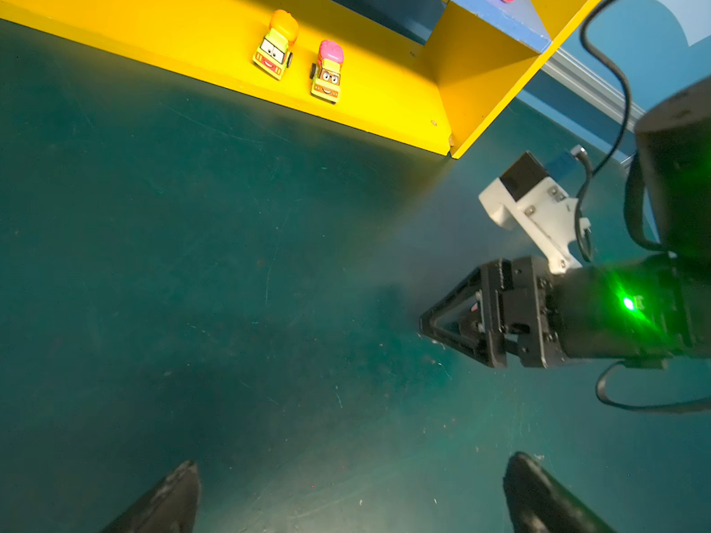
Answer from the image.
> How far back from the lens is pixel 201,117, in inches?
Approx. 10.7 inches
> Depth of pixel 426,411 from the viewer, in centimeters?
Approx. 24.4 centimeters
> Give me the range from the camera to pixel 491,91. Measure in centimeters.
Approx. 37.1 centimeters
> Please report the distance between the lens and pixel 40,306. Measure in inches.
Approx. 6.6 inches
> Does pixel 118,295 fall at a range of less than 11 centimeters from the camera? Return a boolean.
False
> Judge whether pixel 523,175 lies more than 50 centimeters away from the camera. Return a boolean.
False
